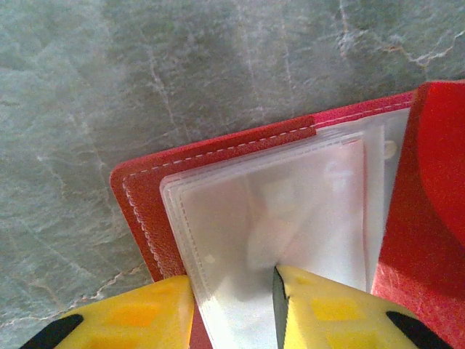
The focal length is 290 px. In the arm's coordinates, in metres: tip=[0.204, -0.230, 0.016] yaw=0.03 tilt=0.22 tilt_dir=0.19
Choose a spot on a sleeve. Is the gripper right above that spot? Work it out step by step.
Sleeve: at (290, 217)
Spot straight below the gripper: (232, 281)
Gap right in the picture ≈ 0.019 m
Gap up in the picture ≈ 0.022 m
Picture right, in the arm's axes = (cos(yaw), sin(yaw)) = (cos(0.03), sin(0.03)) = (1.000, 0.030)
Picture up, in the arm's axes = (-sin(yaw), cos(yaw)) = (-0.030, 1.000)
Move = gap right * picture right + gap up * picture up = 0.019 * (1.000, 0.030) + 0.022 * (-0.030, 1.000) = (0.018, 0.023) m
New position = tip + move = (0.204, -0.230) + (0.018, 0.023) = (0.222, -0.207) m
Length of the move = sqrt(0.018^2 + 0.023^2) = 0.029 m
Lined up (within 0.02 m)? 0.029 >= 0.02, so no
